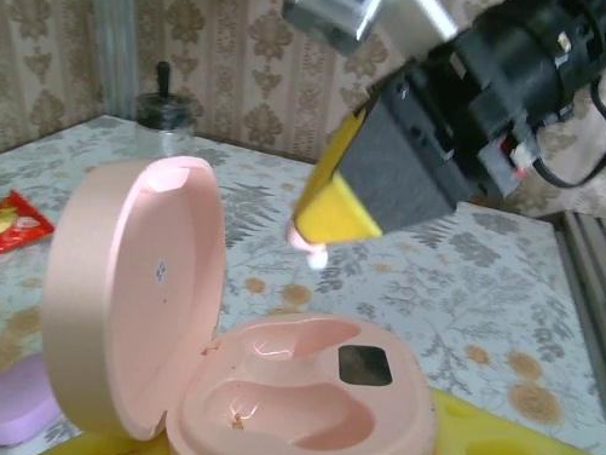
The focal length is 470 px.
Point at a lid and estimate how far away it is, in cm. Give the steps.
Pixel: (133, 284)
Opposite edges: (111, 434), (152, 161)
Span in pixels = sqrt((152 - 111)**2 + (434 - 161)**2) = 276 px
Actual span ~ 3.6 cm
Distance = focal length * actual span / span in pixels = 470 * 3.6 / 276 = 6.1 cm
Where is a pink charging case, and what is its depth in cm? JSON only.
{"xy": [298, 418], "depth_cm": 6.9}
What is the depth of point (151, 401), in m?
0.066
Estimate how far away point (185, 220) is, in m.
0.088
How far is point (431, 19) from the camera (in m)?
0.197
